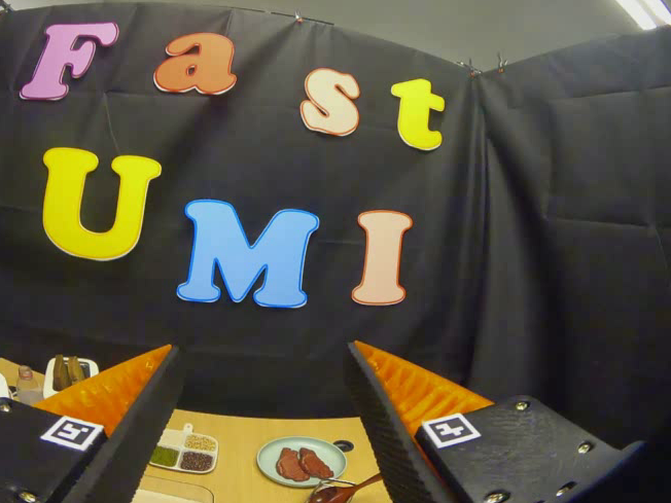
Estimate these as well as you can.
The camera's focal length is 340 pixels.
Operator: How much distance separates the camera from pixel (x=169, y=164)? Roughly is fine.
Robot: Approx. 711 mm.
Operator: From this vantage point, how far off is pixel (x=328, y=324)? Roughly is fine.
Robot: Approx. 919 mm.
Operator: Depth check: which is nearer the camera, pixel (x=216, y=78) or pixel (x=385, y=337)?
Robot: Pixel (x=216, y=78).
